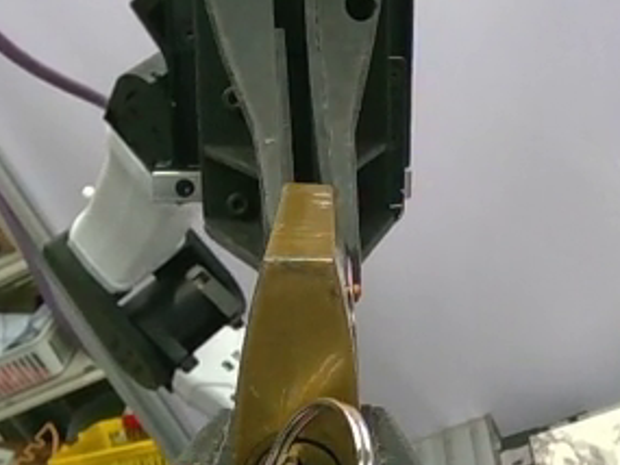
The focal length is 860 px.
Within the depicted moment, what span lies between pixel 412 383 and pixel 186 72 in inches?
25.40

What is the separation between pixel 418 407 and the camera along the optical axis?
0.870 metres

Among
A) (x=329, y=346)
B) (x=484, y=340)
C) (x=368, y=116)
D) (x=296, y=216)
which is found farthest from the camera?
(x=484, y=340)

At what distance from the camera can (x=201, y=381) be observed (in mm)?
582

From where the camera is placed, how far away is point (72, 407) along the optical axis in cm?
253.6

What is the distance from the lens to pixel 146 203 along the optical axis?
19.26 inches

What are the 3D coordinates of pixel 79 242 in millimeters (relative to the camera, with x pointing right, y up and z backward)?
(-150, -7, -563)

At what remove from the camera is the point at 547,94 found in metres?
0.724

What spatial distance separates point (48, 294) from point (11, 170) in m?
0.113

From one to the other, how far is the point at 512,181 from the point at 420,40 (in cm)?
14.9

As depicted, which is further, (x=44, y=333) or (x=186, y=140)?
(x=44, y=333)

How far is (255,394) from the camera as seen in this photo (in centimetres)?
11.5

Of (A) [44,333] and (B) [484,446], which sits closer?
(B) [484,446]

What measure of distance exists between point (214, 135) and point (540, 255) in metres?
0.594

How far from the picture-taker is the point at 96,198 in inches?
20.57

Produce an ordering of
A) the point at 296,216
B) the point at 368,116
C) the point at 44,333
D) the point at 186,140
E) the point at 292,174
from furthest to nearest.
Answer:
the point at 44,333
the point at 186,140
the point at 368,116
the point at 292,174
the point at 296,216

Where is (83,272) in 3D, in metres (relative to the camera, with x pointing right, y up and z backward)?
(-0.151, -0.028, -0.576)

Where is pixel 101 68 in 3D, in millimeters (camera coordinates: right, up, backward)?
(-171, 133, -722)

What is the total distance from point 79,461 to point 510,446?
1.367 meters

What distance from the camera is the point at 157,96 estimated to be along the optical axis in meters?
0.359

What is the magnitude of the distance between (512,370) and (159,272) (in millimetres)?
408

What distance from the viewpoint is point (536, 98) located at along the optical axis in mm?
727
